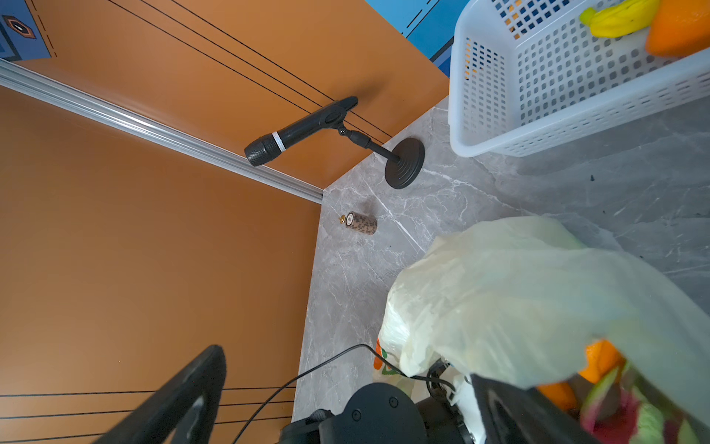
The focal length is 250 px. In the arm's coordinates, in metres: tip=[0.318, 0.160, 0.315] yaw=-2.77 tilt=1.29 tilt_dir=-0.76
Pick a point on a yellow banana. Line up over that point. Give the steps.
Yellow banana: pixel (627, 17)
Spot straight below the gripper: (595, 373)
Offset right in the image ≈ 0.167 m
Offset up in the image ≈ 0.304 m
Image right, in the arm's axes = (cos(yaw), sin(yaw)) = (cos(-2.77), sin(-2.77)) = (-0.932, -0.363)
Image up, in the arm's axes = (-sin(yaw), cos(yaw)) = (0.363, -0.932)
Move = offset right × image right + offset up × image up = 0.167 × (-0.932, -0.363) + 0.304 × (0.363, -0.932) = (-0.045, -0.344) m
Target = tip + move = (0.318, 0.160) + (-0.045, -0.344) = (0.273, -0.184) m
Distance to move = √((-0.045)² + (-0.344)²) = 0.347 m
Lined up already (within 0.02 m)? 0.347 ≥ 0.02, so no
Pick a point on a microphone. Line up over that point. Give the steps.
Microphone: pixel (272, 144)
Spot straight below the gripper: (595, 373)
Offset right in the image ≈ -0.246 m
Offset up in the image ≈ 0.346 m
Image right, in the arm's axes = (cos(yaw), sin(yaw)) = (cos(-2.77), sin(-2.77)) = (-0.932, -0.363)
Image up, in the arm's axes = (-sin(yaw), cos(yaw)) = (0.363, -0.932)
Move = offset right × image right + offset up × image up = -0.246 × (-0.932, -0.363) + 0.346 × (0.363, -0.932) = (0.355, -0.233) m
Target = tip + move = (0.318, 0.160) + (0.355, -0.233) = (0.673, -0.073) m
Distance to move = √(0.355² + (-0.233)²) = 0.425 m
Lined up already (within 0.02 m)? 0.425 ≥ 0.02, so no
